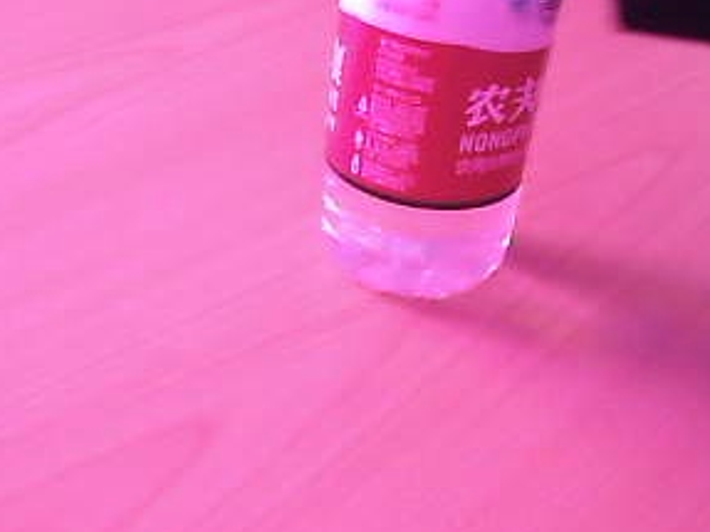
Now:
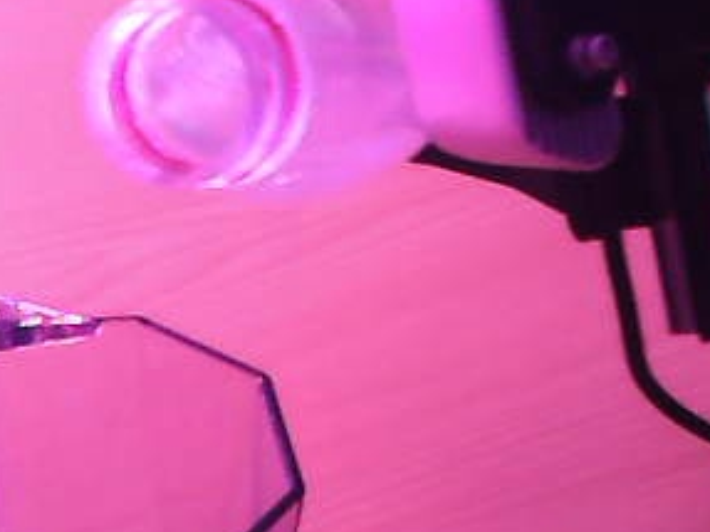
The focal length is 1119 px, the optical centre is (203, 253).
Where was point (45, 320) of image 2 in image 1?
out of view
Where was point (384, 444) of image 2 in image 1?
[56, 338]
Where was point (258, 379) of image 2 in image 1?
out of view
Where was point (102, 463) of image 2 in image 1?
out of view
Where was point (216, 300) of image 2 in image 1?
out of view
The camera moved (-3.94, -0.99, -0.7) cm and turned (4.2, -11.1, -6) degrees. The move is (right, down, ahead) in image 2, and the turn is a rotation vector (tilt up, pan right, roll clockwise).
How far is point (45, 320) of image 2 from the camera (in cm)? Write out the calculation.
Same point in image 1: out of view, so can't triangulate
Depth by eye ≈ 22.8 cm
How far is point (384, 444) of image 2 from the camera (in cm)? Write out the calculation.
Same point in image 1: (56, 338)
Lens distortion: small
Without the rotation = (56, 338) rotated by (-4.2, 11.1, 6) degrees = (261, 416)
Parallax in x = 261 − 384 = -123 px
Pixels from centre = 261 − 203 = 58 px
Depth = (focal length × move right − pixels from centre × move ahead) ÷ parallax = (1119 × (-3.94) − 58 × (-0.7)) ÷ (-123) = (-4408.86 − (-40.6)) ÷ (-123) = -4368.26 ÷ (-123) = 35.5 cm
